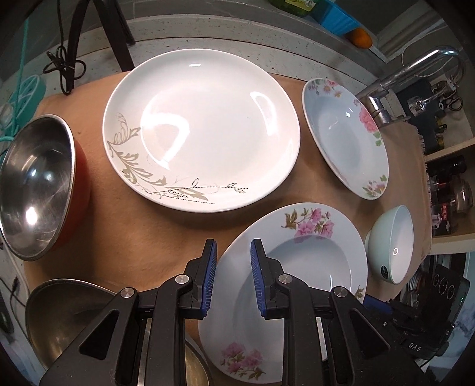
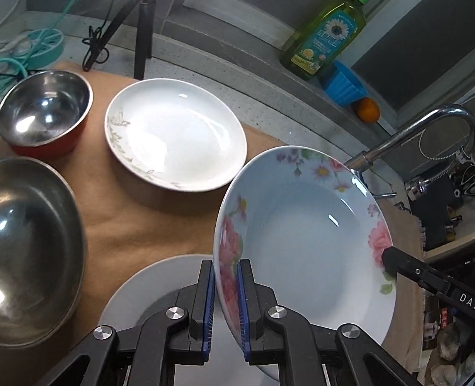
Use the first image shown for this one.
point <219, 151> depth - 0.161 m
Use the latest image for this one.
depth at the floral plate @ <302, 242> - 0.175 m
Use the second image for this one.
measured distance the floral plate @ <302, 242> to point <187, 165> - 0.165 m
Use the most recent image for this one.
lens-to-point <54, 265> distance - 0.139 m
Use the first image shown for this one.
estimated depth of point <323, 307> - 0.063 m
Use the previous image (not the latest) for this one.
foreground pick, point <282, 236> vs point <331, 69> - Point <282, 236>
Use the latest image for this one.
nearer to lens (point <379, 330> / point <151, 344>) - Point <151, 344>
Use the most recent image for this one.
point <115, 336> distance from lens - 0.060 m
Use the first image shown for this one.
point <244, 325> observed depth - 0.133 m
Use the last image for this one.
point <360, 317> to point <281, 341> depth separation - 0.096 m
